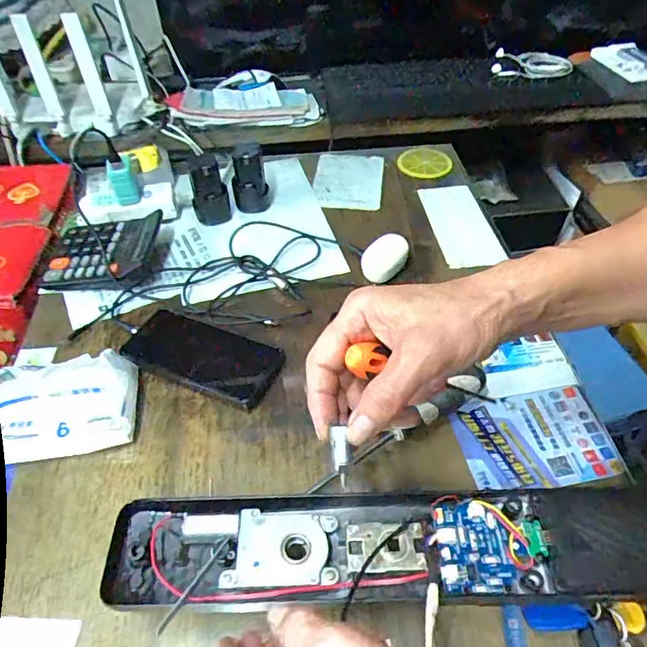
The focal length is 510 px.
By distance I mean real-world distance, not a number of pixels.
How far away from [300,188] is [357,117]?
0.214m

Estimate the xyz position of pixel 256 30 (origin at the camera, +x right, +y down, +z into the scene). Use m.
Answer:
(-0.133, -0.586, 1.026)

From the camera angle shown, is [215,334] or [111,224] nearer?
[215,334]

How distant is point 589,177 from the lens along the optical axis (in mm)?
1077

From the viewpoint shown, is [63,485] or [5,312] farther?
[5,312]

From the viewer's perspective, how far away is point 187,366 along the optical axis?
0.543 metres

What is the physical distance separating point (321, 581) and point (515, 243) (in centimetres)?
92.7

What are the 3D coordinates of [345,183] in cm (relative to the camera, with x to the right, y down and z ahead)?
(3.4, -21.4, 78.3)

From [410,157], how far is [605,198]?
524 millimetres

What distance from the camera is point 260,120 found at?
2.669ft

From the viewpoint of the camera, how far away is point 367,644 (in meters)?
0.230

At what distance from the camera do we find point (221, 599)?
335 mm

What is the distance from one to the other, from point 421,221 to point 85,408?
0.490 m

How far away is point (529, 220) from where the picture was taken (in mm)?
1072

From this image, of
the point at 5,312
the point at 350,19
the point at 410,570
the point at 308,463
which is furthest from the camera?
the point at 350,19

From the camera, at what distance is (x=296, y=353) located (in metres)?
0.539

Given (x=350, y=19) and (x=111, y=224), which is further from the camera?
(x=350, y=19)

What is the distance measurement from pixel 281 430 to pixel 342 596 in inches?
7.03

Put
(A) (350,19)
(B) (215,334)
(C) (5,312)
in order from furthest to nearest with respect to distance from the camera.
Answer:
(A) (350,19) → (C) (5,312) → (B) (215,334)

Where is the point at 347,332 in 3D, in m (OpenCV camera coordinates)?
(0.014, 0.005, 0.300)

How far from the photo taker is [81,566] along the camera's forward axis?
0.425 meters

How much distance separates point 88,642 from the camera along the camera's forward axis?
0.385 meters

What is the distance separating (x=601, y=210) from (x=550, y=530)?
0.938 m
